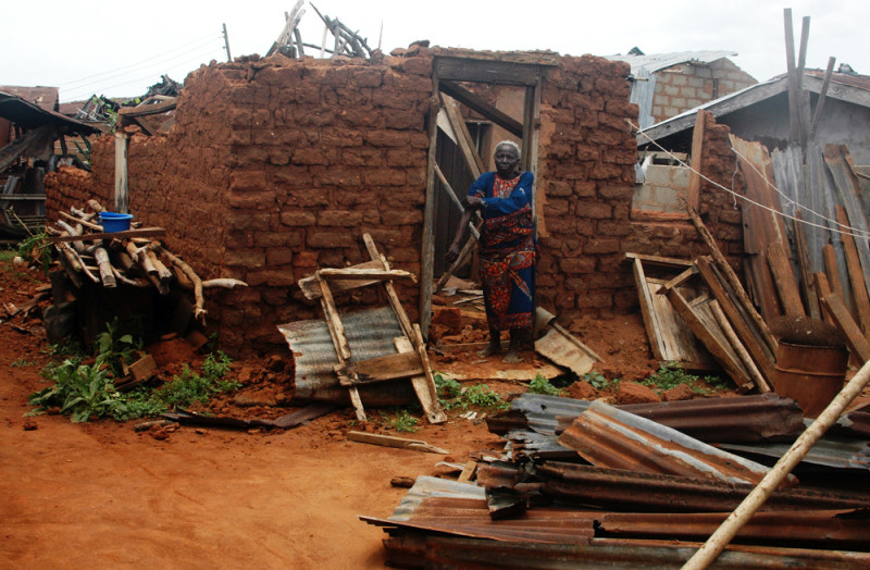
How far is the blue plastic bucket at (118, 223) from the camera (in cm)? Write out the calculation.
Endpoints: (99, 216), (133, 216)
True size ≈ 32.2 cm
Size in pixels = 133 − 99 = 34 px
Focal length ≈ 720 px
Distance from the camera = focal length × true size / size in pixels = 720 × 32.2 / 34 = 681.9 cm
